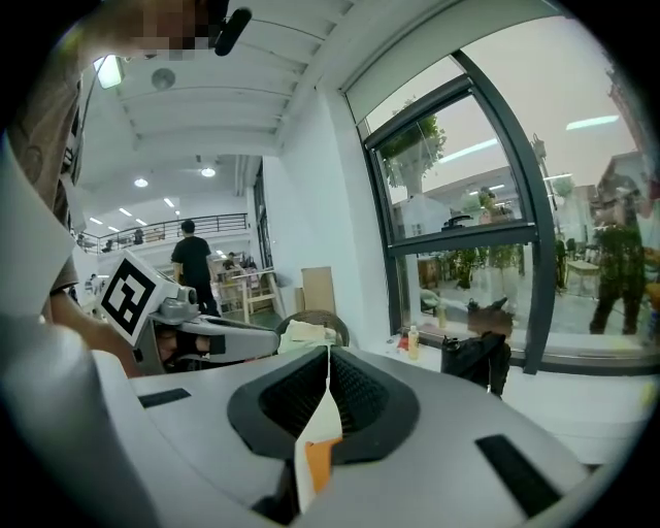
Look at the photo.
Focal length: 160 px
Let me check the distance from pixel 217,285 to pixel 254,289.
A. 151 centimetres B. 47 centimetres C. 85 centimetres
A
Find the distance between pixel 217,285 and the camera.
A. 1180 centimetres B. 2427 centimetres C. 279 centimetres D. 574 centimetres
C
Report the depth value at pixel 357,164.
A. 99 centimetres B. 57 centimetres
A
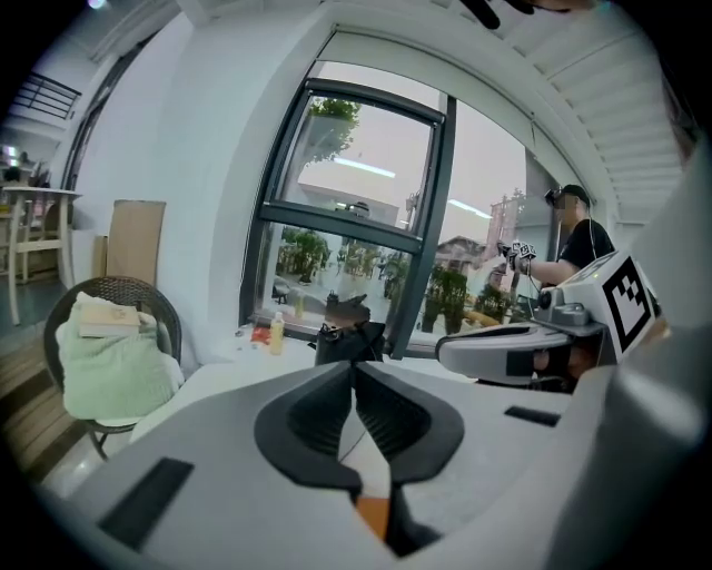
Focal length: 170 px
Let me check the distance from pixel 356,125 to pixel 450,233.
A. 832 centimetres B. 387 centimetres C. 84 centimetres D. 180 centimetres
C
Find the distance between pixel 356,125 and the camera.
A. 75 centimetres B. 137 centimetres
A
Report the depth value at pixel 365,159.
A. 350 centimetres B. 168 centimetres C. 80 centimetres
C
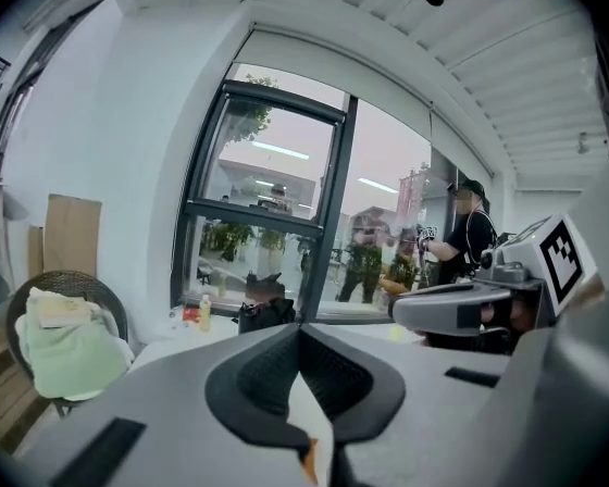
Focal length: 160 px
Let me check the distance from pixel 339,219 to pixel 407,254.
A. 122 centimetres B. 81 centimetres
B
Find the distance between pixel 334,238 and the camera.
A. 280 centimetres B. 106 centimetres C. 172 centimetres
B
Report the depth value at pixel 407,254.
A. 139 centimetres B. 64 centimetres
A
